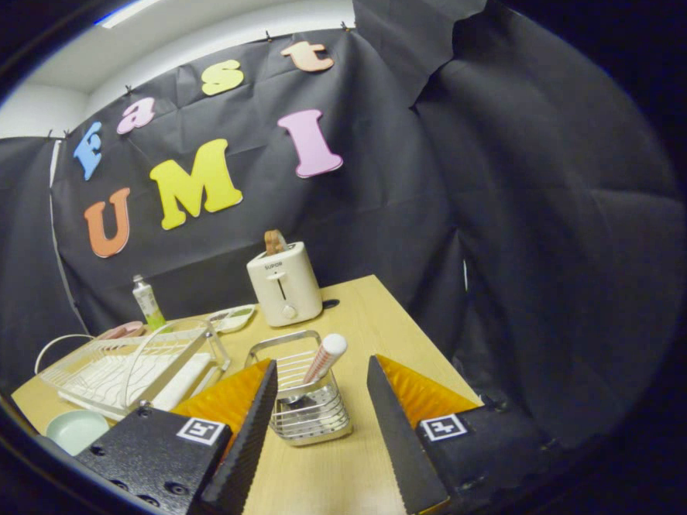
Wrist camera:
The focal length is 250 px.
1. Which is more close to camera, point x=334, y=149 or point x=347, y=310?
Point x=347, y=310.
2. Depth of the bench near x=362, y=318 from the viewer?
16.7 in.
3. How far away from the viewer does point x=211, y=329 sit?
13.7 in.
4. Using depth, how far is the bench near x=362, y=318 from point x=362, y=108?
32.3 in.
